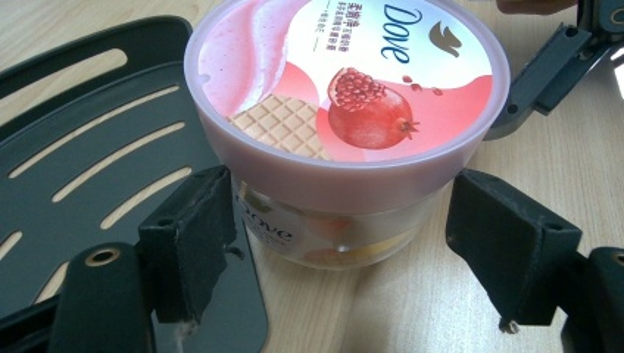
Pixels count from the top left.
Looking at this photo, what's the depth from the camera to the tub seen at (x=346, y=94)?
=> 7.7 cm
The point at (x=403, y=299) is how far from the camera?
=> 14.4 cm
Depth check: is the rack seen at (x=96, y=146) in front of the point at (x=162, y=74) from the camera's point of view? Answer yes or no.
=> Yes
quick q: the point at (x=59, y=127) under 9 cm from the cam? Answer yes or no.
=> No
